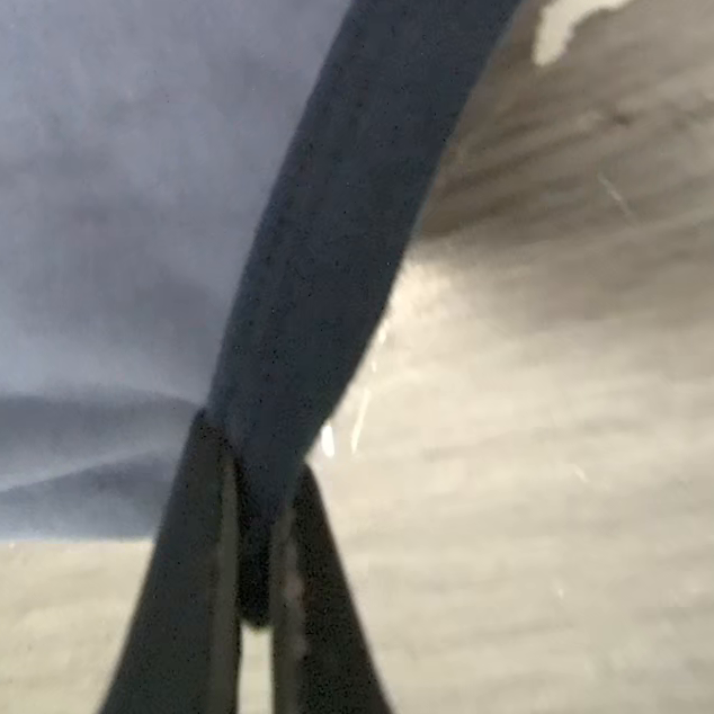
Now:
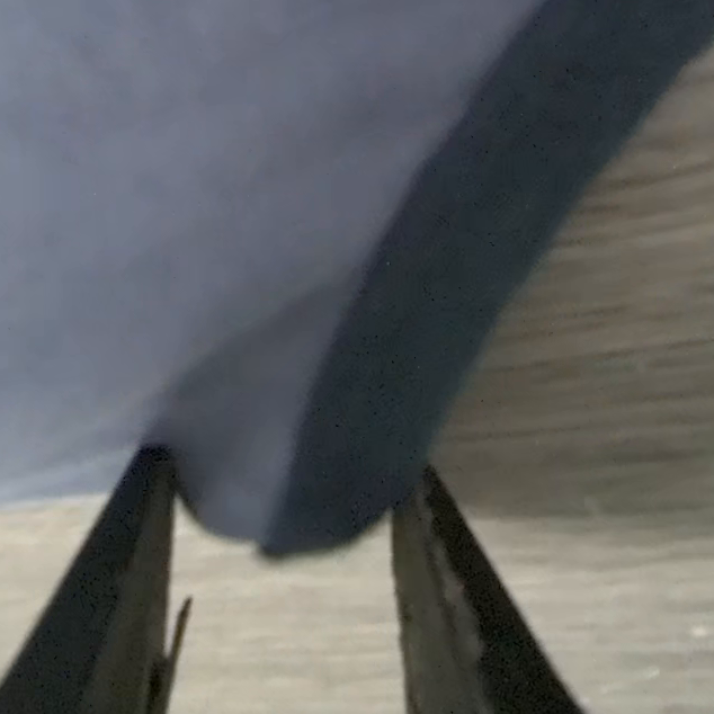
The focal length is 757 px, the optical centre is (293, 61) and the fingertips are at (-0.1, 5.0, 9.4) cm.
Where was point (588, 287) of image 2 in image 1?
[530, 295]
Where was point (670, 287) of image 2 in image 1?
[589, 289]
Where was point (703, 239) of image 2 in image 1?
[602, 251]
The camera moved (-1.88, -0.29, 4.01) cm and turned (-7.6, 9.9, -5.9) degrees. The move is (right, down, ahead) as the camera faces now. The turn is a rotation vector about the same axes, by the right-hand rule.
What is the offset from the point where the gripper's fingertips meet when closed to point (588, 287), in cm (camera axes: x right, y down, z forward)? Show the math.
In image 1: (530, 295)
Lens distortion: small
Without the rotation = (530, 295) rotated by (7.6, -9.9, 5.9) degrees = (369, 197)
Shift in x = 369 − 588 = -219 px
Pixels from centre = 369 − 293 = 76 px
Depth = (focal length × move right − pixels from centre × move ahead) ÷ shift = (757 × (-1.88) − 76 × 4.01) ÷ (-219) = (-1423.16 − 304.76) ÷ (-219) = -1727.92 ÷ (-219) = 7.9 cm
Right of the camera ≈ 3.1 cm
Down from the camera ≈ 2.2 cm
Offset = (right, down, depth) − fingertips = (3.1, 2.2, 7.9) − (-0.1, 5.0, 9.4) = (3.2, -2.8, -1.5) cm
If I closed now, would that point be between the fingertips? no
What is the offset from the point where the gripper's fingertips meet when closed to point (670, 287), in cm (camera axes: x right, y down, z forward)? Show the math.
In image 1: (589, 289)
Lens distortion: small
Without the rotation = (589, 289) rotated by (7.6, -9.9, 5.9) degrees = (422, 195)
Shift in x = 422 − 670 = -248 px
Pixels from centre = 422 − 293 = 129 px
Depth = (focal length × move right − pixels from centre × move ahead) ÷ shift = (757 × (-1.88) − 129 × 4.01) ÷ (-248) = (-1423.16 − 517.29) ÷ (-248) = -1940.45 ÷ (-248) = 7.8 cm
Right of the camera = (x − centre x) × depth ÷ focal length = (670 − 293) × 7.8 ÷ 757 = 3.9 cm
Down from the camera = (y − centre y) × depth ÷ focal length = (287 − 61) × 7.8 ÷ 757 = 2.3 cm
Offset = (right, down, depth) − fingertips = (3.9, 2.3, 7.8) − (-0.1, 5.0, 9.4) = (4.0, -2.7, -1.6) cm
If I closed now, would that point be between the fingertips? no
